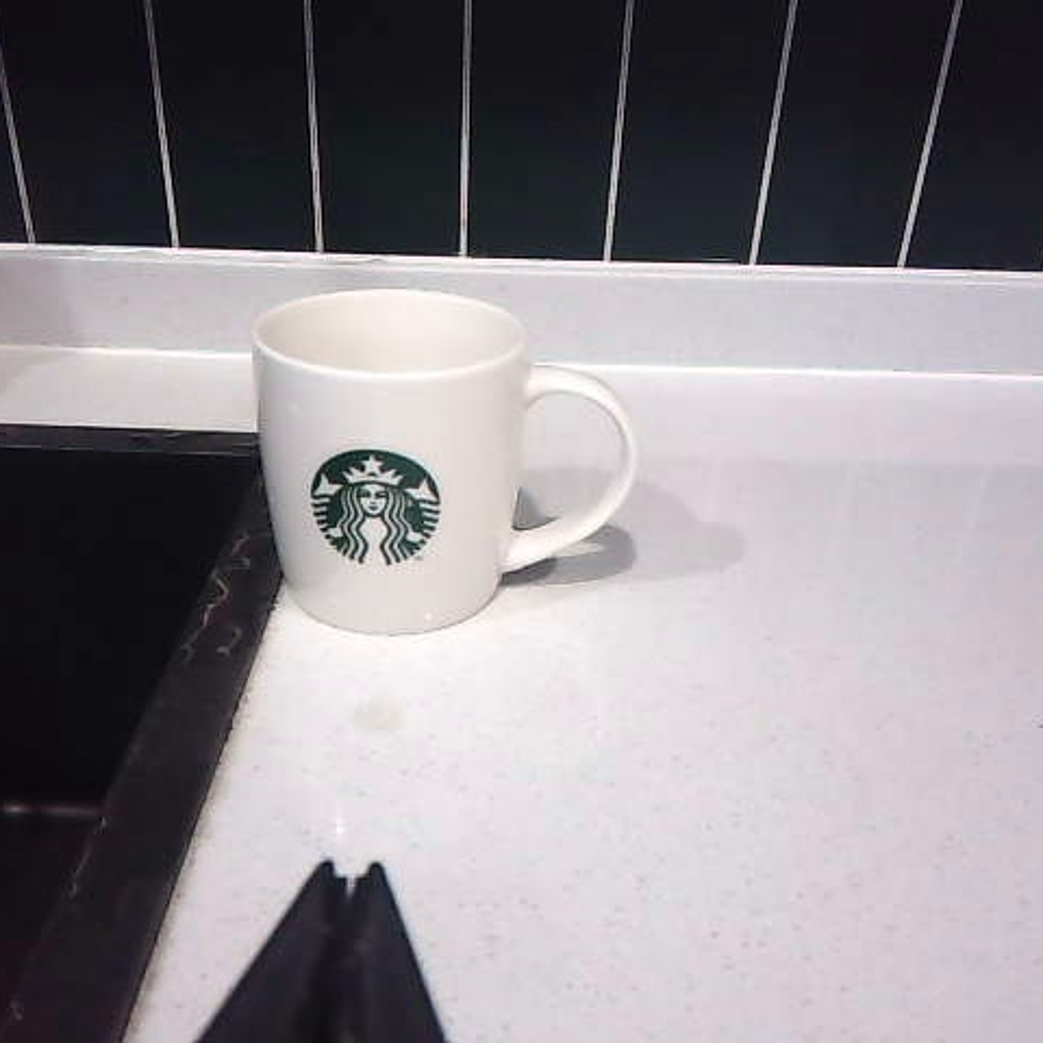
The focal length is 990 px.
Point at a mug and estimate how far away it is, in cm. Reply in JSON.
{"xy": [394, 392], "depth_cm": 27.5}
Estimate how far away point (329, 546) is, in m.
0.305
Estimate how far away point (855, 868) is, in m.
0.242
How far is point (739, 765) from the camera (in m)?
0.272
